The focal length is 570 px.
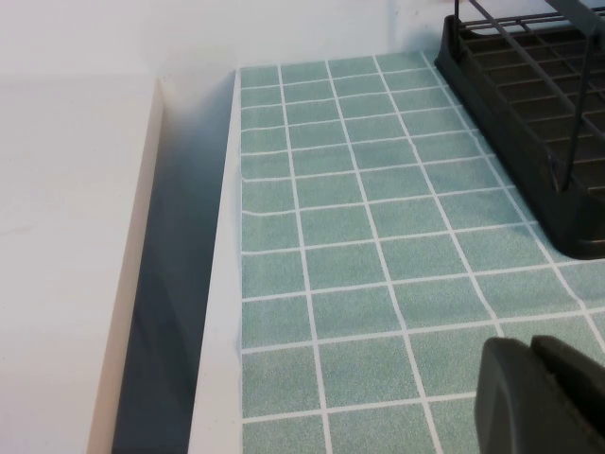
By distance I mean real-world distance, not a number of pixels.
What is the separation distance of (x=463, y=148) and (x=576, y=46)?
0.22 metres

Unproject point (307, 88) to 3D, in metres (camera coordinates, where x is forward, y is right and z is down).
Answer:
(0.589, 0.012, -0.150)

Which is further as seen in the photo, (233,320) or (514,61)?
(514,61)

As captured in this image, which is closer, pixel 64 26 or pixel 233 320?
pixel 233 320

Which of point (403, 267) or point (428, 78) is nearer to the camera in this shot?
point (403, 267)

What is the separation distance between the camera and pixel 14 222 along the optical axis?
1.450ft

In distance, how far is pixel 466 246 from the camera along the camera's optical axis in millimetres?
413

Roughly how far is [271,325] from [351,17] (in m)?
0.38

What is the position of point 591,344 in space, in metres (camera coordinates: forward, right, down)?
(0.344, 0.176, 0.066)

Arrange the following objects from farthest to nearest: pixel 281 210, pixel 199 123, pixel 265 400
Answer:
pixel 199 123 > pixel 281 210 > pixel 265 400

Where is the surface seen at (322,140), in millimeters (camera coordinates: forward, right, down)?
(520, 24, -86)

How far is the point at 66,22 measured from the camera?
1.873 feet

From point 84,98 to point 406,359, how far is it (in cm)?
43.8

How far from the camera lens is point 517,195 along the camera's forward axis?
0.45 metres

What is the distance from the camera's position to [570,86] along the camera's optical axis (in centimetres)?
54.8

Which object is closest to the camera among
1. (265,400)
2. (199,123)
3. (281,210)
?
(265,400)

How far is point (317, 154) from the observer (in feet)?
1.65

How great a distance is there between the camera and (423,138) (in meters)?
0.52

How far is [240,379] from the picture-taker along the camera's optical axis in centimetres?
33.3

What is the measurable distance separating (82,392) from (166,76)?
38.8 centimetres

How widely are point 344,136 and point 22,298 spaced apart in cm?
29.8

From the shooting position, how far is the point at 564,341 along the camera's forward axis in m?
0.35

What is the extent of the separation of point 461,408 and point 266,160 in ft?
0.88
